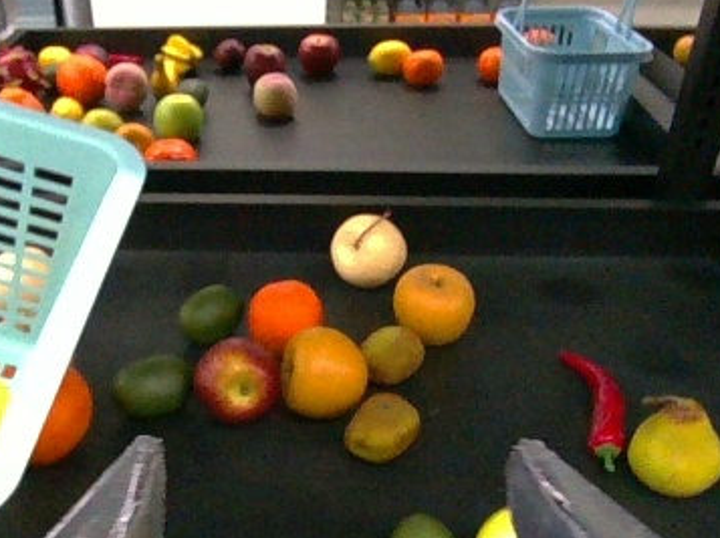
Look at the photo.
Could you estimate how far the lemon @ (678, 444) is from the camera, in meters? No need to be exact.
0.7 metres.
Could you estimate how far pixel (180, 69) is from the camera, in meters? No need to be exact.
1.8 metres.
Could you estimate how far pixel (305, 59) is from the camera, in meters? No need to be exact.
1.9 metres.
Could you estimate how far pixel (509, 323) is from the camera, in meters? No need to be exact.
0.9 metres.
